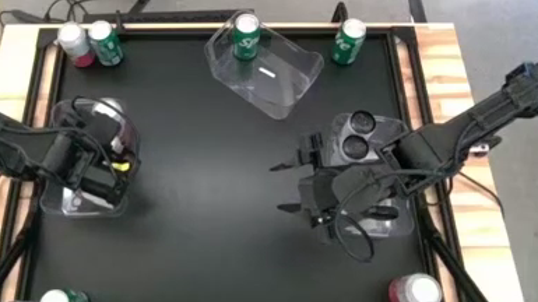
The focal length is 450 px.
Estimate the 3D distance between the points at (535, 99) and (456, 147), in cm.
13.5
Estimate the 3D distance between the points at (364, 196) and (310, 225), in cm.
15.2
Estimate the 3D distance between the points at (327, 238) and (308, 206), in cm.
8.1
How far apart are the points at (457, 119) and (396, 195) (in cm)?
14.0
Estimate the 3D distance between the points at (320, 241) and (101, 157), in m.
0.422
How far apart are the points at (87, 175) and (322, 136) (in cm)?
39.6
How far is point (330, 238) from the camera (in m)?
0.699
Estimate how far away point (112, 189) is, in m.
0.744
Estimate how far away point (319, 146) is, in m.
0.718
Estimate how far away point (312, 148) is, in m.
0.706
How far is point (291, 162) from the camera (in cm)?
74.1
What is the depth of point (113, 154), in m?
0.879
